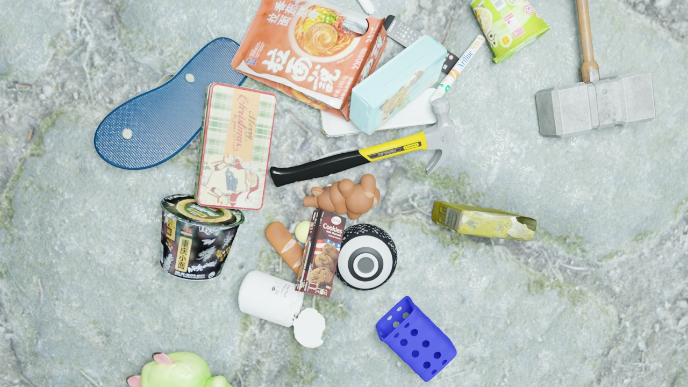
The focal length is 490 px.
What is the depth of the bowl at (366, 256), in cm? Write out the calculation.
Edge pixels: (365, 223), (365, 290)
Actual span ≈ 11.8 cm
Span in the image = 290 − 223 = 67 px
Depth = focal length × actual span / span in the image = 490 × 11.8 / 67 = 86.3 cm
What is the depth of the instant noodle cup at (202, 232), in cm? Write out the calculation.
Edge pixels: (192, 195), (192, 279)
Actual span ≈ 14.3 cm
Span in the image = 279 − 195 = 84 px
Depth = focal length × actual span / span in the image = 490 × 14.3 / 84 = 83.4 cm
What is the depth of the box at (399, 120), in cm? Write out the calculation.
Edge pixels: (321, 128), (430, 106)
Actual span ≈ 19.2 cm
Span in the image = √((430 − 321)² + (128 − 106)²) = 111 px
Depth = focal length × actual span / span in the image = 490 × 19.2 / 111 = 84.8 cm
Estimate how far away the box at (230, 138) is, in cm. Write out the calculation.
Edge pixels: (243, 87), (227, 208)
Actual span ≈ 20.6 cm
Span in the image = √((243 − 227)² + (208 − 87)²) = 122 px
Depth = focal length × actual span / span in the image = 490 × 20.6 / 122 = 82.7 cm
